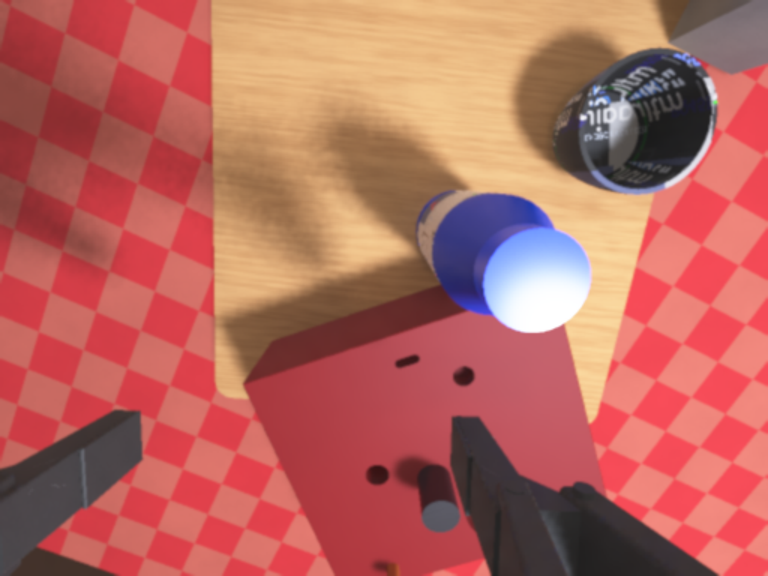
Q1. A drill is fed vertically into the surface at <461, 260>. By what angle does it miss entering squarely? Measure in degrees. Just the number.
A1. 68

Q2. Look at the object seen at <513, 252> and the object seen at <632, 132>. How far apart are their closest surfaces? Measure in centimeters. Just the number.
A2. 3.9

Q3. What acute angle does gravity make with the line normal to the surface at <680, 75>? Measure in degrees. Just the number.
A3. 86

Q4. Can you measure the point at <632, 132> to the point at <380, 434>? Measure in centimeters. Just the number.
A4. 21.4

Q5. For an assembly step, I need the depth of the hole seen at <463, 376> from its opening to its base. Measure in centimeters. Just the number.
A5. 1.0

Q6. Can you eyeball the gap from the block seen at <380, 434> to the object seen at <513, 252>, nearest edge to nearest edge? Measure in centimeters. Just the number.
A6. 0.5

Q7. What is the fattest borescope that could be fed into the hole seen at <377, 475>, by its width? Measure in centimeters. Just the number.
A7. 1.3

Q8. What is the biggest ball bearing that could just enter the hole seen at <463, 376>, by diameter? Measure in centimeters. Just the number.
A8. 1.1

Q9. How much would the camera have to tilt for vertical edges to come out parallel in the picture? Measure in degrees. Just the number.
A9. 75

